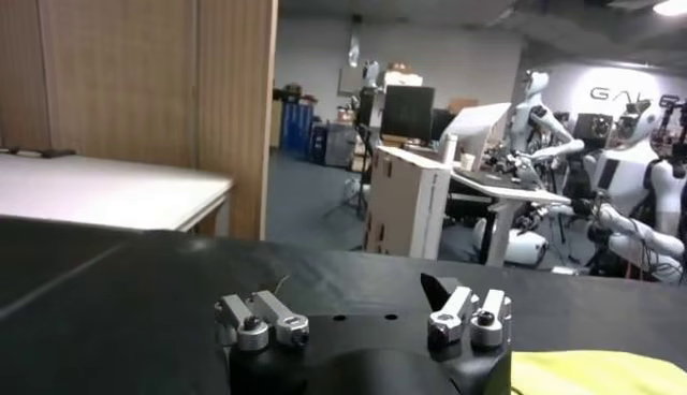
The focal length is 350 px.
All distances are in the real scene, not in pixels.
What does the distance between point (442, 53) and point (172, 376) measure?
7.290 metres

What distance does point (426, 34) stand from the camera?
6.644 m

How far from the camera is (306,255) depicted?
1.981 ft

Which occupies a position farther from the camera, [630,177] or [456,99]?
[456,99]

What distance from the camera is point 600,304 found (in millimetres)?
569

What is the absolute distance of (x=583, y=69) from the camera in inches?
235.65

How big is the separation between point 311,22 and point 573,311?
23.489 ft

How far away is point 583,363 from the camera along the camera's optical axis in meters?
0.356

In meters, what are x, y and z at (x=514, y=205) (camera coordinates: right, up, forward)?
(0.742, -0.030, 1.525)

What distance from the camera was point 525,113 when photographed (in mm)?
2763

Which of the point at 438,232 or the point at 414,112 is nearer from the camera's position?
the point at 438,232

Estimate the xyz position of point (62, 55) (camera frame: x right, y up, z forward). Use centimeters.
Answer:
(-100.7, 51.3, 125.2)

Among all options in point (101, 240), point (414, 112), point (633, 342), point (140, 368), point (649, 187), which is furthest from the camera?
point (414, 112)

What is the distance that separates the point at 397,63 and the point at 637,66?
3897mm

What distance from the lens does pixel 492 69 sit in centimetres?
655.6

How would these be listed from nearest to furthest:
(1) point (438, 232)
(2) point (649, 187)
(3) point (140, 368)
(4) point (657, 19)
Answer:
1. (3) point (140, 368)
2. (1) point (438, 232)
3. (2) point (649, 187)
4. (4) point (657, 19)

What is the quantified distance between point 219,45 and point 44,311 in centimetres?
106.0

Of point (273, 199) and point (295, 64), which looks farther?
point (295, 64)

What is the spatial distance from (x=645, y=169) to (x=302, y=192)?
128.10 inches

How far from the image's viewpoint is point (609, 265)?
6.389 ft

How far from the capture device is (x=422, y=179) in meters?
1.253

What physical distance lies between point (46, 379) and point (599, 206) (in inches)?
76.77

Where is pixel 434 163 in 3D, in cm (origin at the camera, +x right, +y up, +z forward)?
(35.0, 13.5, 136.4)
